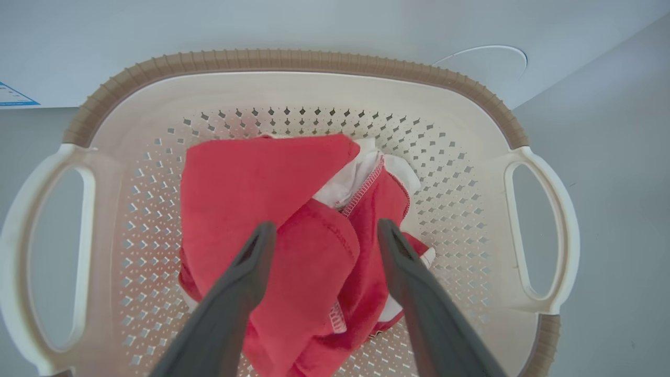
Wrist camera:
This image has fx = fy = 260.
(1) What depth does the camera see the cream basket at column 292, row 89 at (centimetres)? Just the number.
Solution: 21.8
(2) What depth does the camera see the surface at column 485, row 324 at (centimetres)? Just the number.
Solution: 19.1
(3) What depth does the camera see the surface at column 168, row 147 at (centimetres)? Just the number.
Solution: 20.5
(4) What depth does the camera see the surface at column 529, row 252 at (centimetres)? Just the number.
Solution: 37.6
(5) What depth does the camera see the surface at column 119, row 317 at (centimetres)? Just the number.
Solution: 16.5
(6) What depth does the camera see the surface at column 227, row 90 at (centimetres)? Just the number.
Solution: 21.0
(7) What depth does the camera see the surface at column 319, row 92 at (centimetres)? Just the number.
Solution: 22.3
